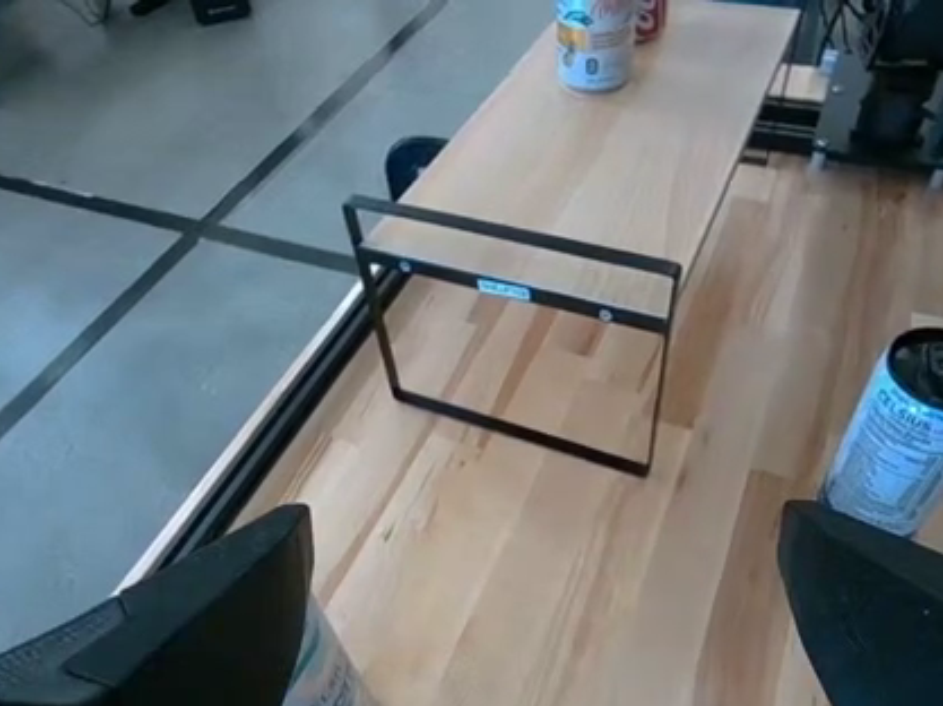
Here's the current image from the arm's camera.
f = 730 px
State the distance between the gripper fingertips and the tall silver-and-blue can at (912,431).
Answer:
roughly 30.4 cm
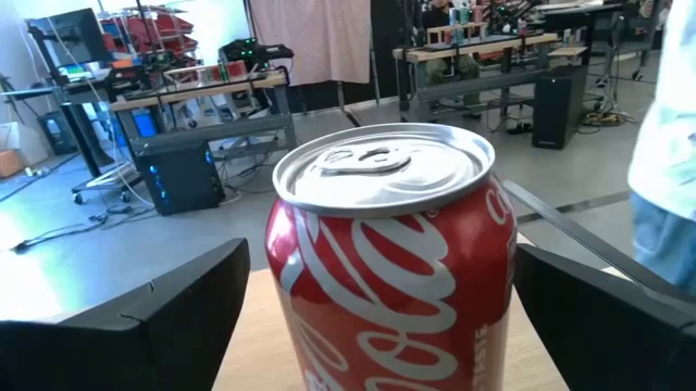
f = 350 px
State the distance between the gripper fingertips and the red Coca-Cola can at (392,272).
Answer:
roughly 4.2 cm
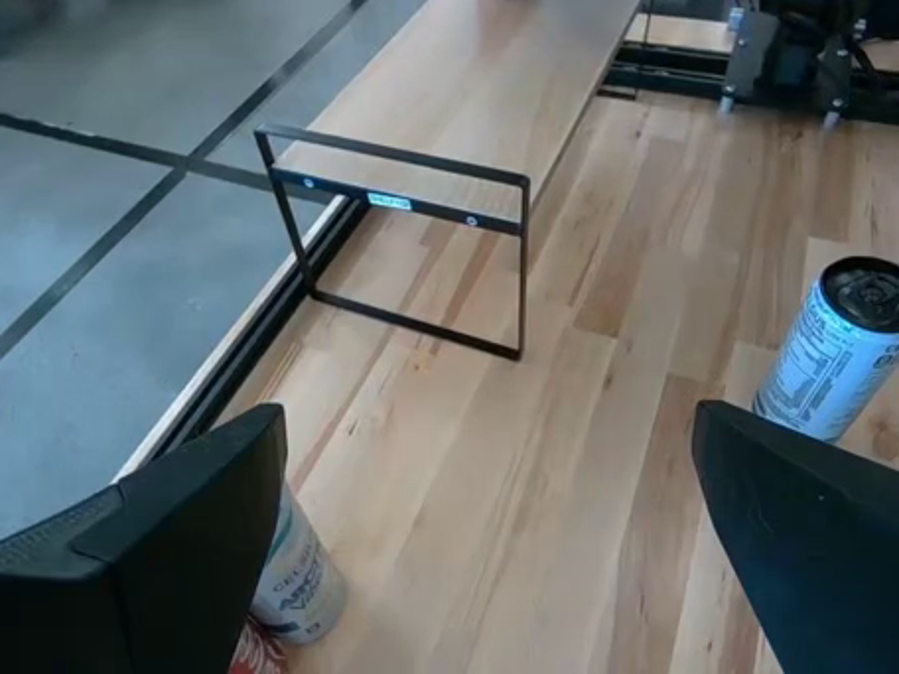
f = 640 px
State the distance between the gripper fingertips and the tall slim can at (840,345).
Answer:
roughly 31.1 cm
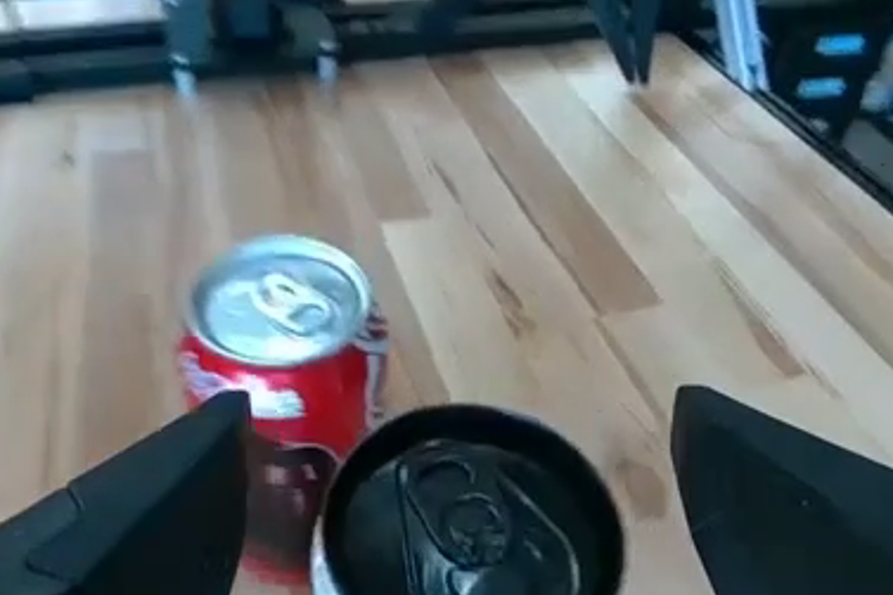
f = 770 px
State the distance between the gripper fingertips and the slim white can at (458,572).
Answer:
roughly 3.1 cm
